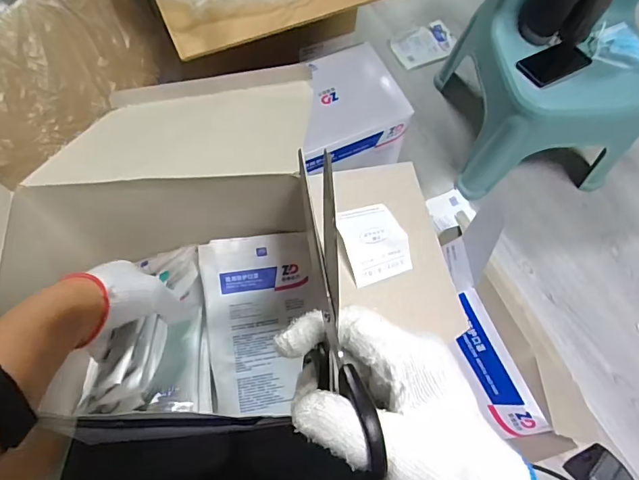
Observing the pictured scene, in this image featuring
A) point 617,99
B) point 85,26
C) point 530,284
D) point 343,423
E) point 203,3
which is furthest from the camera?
point 530,284

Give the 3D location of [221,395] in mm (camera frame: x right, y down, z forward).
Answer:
(-100, 159, 451)

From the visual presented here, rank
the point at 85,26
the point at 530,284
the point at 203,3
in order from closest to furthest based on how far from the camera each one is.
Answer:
the point at 203,3 → the point at 85,26 → the point at 530,284

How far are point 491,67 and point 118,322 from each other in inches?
37.52

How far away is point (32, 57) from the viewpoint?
63.6cm

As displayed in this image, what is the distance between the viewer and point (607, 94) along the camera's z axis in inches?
37.11

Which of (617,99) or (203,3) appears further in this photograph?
(617,99)

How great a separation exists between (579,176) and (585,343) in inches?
17.59

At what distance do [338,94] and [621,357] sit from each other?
918 millimetres

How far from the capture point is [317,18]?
2.122 ft

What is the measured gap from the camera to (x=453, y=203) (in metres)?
1.147

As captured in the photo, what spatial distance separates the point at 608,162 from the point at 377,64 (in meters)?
0.646

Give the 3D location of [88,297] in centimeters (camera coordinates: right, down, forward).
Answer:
(-17.0, 4.2, 32.5)

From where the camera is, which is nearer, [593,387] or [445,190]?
[593,387]

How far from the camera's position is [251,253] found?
0.483 m

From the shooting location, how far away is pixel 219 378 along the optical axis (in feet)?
1.489

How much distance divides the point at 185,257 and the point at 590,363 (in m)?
1.015

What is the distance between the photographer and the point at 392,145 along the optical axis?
0.908 metres

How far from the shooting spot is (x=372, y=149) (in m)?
0.877

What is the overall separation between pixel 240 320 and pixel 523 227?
90.9 centimetres

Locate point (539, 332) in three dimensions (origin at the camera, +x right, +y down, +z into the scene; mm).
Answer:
(509, 215, 1021)

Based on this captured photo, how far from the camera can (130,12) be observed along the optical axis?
72.6 cm
